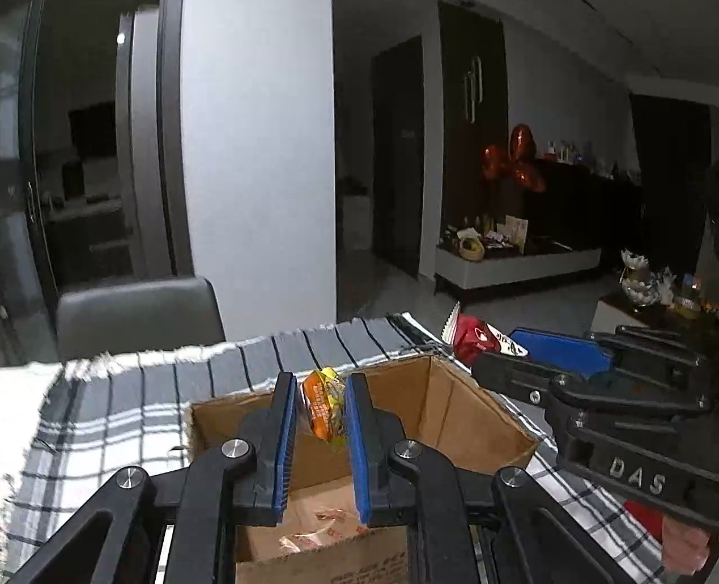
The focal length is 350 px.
Is the surface at 307,114 more than 30 inches from where the picture was taken?
Answer:
yes
Is the surface at 297,78 more than 20 inches from where the picture was taken?
Answer:
yes
Is the surface at 196,371 more than 10 inches from where the picture was taken?
Answer:
yes
